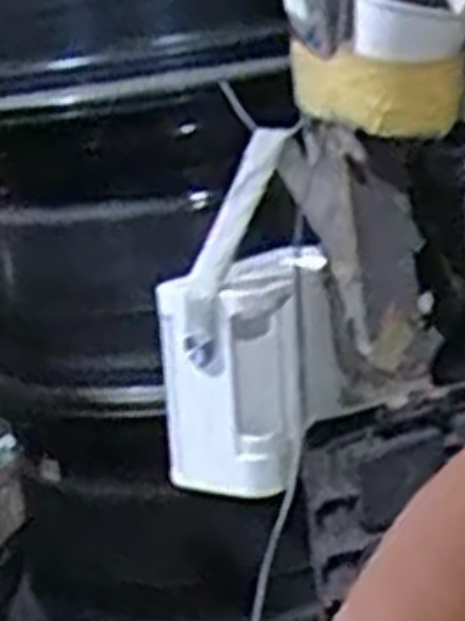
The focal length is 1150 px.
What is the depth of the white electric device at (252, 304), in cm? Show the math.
Endpoints: (254, 131), (282, 491)
True size ≈ 27.1 cm
Size in pixels = √((282 - 254)² + (491 - 131)²) = 361 px
Distance from the camera = focal length · true size / size in pixels = 1150 · 27.1 / 361 = 86.3 cm
